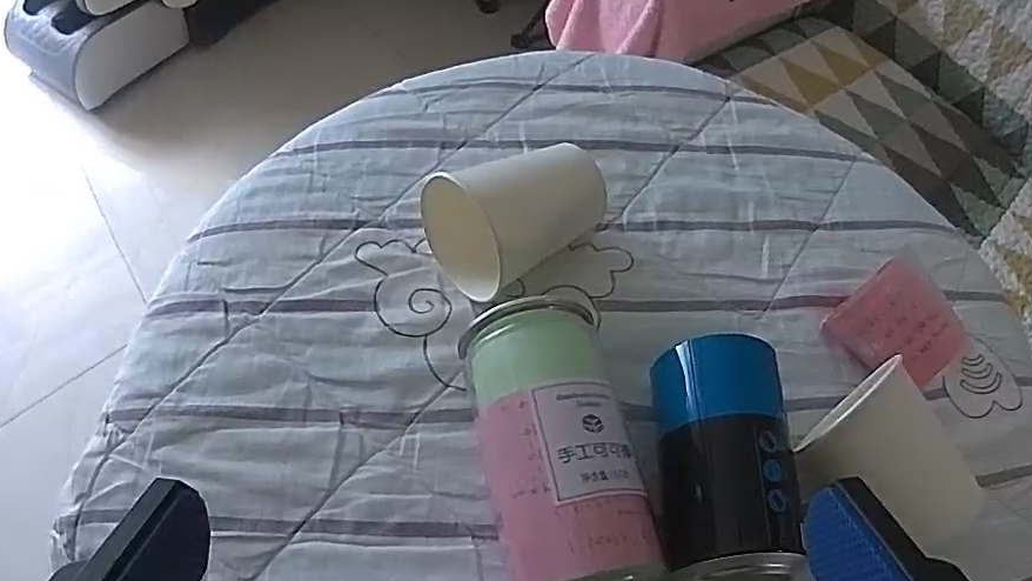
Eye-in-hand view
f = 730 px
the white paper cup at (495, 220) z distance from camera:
0.36 meters
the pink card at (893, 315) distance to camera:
0.35 meters
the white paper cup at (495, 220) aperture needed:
0.06 meters
